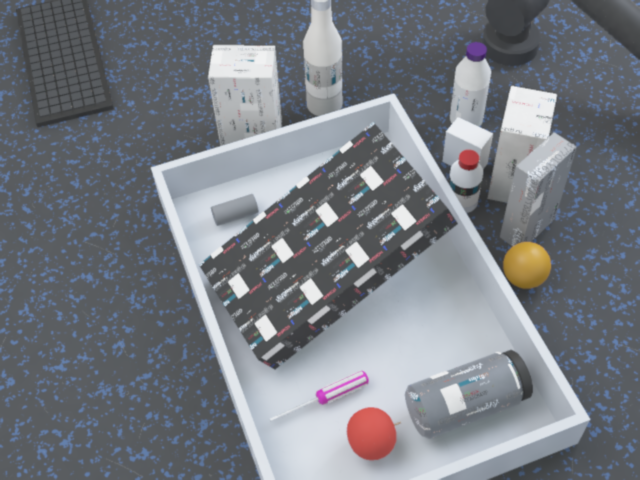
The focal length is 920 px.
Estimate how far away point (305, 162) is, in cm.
147.5
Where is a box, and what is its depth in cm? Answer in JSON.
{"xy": [325, 246], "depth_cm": 123.7}
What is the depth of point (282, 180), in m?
1.46
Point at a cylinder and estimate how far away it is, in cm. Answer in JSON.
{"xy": [234, 209], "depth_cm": 138.8}
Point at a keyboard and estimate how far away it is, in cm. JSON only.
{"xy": [62, 61], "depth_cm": 160.9}
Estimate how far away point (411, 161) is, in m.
1.44
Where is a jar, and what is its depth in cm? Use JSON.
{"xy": [468, 393], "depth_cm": 115.7}
